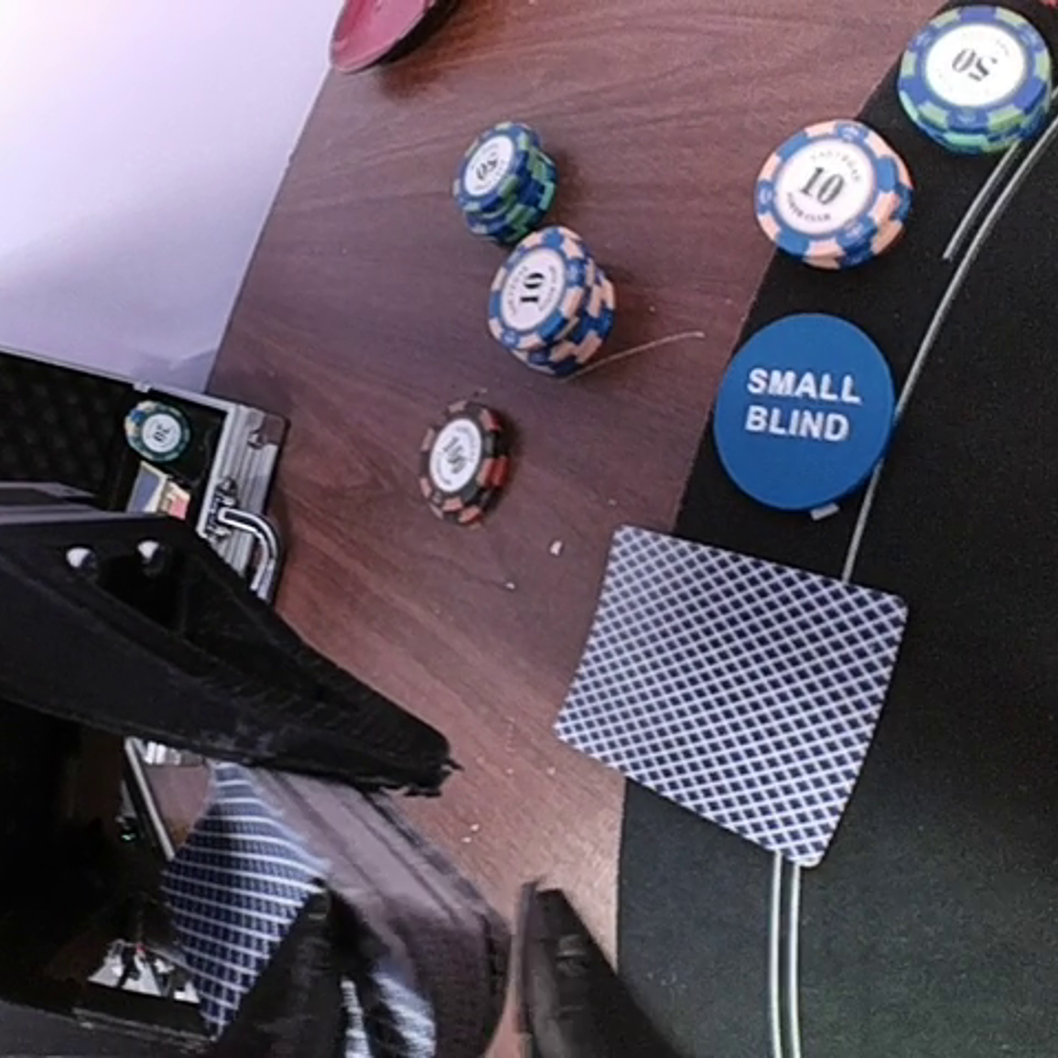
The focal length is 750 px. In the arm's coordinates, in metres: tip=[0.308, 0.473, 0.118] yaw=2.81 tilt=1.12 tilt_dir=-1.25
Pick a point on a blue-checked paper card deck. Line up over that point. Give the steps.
Blue-checked paper card deck: at (730, 684)
Spot straight below the gripper: (763, 858)
Gap right in the image ≈ -0.006 m
Gap up in the image ≈ 0.042 m
Image right, in the arm's axes = (cos(yaw), sin(yaw)) = (cos(2.81), sin(2.81)) = (-0.946, 0.326)
Image up, in the arm's axes = (-sin(yaw), cos(yaw)) = (-0.326, -0.946)
Move = gap right × image right + gap up × image up = -0.006 × (-0.946, 0.326) + 0.042 × (-0.326, -0.946) = (-0.008, -0.042) m
Goal = tip + move = (0.308, 0.473) + (-0.008, -0.042) = (0.300, 0.431) m
Length of the move = √((-0.008)² + (-0.042)²) = 0.043 m
Lined up before moving (within 0.02 m)? 0.043 ≥ 0.02, so no
